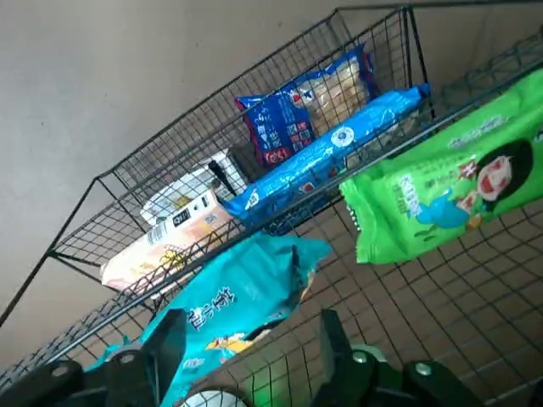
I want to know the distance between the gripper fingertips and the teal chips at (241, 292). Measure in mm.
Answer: 18mm.
